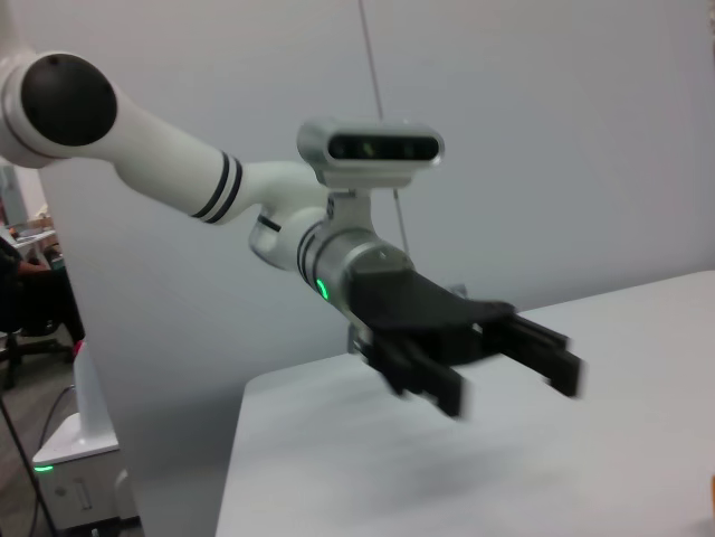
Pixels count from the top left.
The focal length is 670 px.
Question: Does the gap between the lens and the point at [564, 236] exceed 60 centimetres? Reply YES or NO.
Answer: YES

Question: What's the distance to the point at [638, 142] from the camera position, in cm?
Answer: 91.2

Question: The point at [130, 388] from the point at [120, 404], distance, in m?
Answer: 0.025

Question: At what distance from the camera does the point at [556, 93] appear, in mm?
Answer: 883

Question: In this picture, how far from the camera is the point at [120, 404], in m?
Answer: 0.887

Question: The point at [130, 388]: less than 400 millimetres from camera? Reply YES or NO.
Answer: NO

